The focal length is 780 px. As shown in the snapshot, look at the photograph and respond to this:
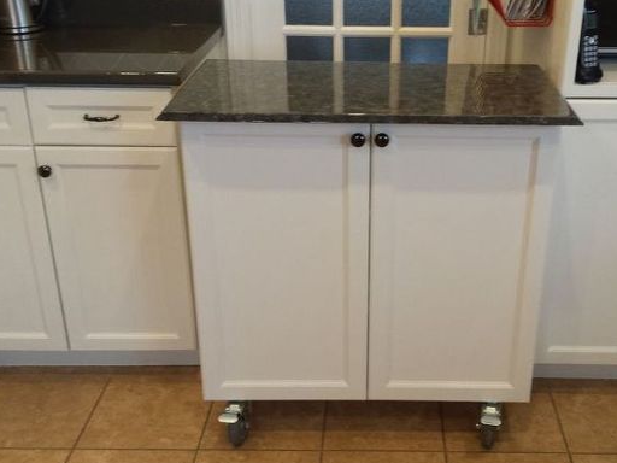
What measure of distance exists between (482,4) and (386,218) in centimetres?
88

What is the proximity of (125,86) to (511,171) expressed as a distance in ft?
2.97

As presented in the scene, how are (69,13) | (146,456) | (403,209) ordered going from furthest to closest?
(69,13) > (146,456) > (403,209)

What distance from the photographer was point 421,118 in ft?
4.93

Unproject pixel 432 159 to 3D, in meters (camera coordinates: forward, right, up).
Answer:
(1.58, 0.25, 0.15)

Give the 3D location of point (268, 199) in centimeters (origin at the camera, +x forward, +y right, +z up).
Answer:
(164, -8, 7)

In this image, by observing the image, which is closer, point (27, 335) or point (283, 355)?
point (283, 355)

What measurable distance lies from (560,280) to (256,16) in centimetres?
113

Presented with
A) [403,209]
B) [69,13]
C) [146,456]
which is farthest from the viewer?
[69,13]

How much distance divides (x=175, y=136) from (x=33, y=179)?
0.37 m

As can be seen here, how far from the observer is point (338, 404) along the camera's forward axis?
2077 mm

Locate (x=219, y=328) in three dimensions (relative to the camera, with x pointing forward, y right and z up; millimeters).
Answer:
(1800, -202, -222)

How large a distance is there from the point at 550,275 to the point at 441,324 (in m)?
0.36

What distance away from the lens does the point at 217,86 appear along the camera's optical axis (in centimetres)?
172

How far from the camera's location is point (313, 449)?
6.33ft

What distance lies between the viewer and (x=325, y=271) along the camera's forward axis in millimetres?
1720

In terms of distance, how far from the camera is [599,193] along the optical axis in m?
1.82

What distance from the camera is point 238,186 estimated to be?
1.63 meters

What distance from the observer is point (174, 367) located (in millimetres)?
2265

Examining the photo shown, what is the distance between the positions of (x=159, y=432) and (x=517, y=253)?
39.9 inches

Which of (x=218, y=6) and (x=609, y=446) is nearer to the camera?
(x=609, y=446)

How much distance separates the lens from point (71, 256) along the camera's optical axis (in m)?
2.04
